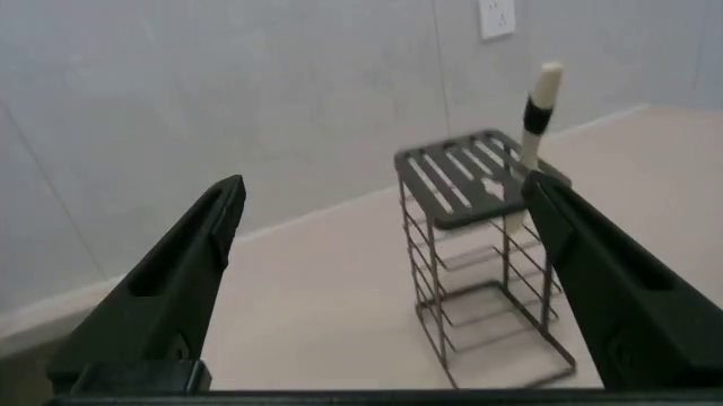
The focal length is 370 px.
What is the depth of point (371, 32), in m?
0.716
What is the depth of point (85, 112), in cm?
61.4
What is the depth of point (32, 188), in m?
0.630
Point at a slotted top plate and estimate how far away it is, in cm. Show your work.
Location: (453, 170)
Edges: (411, 193), (523, 166)
Apparent size = sqrt((523 - 411)^2 + (193 - 166)^2) = 115 px
True size: about 8.9 cm
Distance from the camera = focal length * true size / apparent size = 370 * 8.9 / 115 = 28.6 cm
